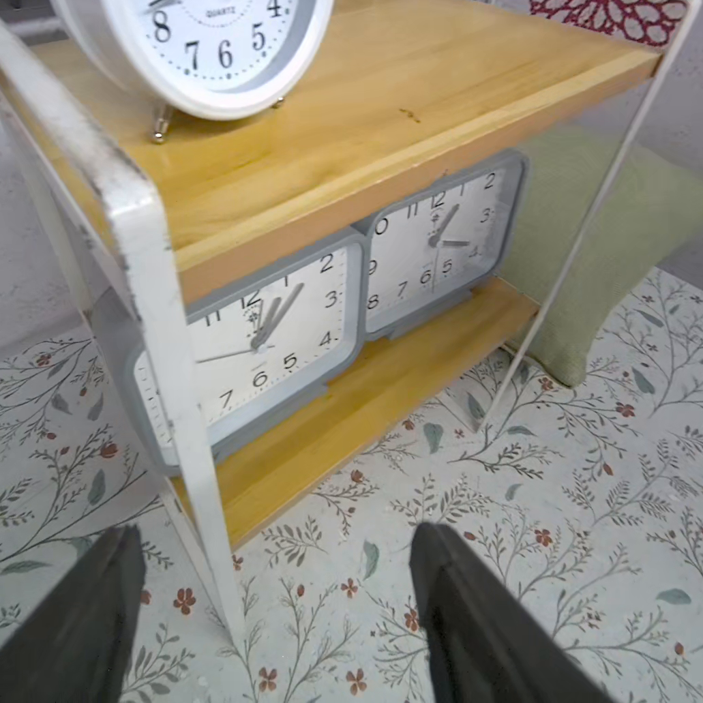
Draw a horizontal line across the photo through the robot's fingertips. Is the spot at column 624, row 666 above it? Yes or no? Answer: No.
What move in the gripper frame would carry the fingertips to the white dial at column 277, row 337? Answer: Left 6 mm, down 42 mm, forward 142 mm.
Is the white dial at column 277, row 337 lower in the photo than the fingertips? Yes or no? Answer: No.
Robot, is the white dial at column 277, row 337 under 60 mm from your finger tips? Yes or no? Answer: No.
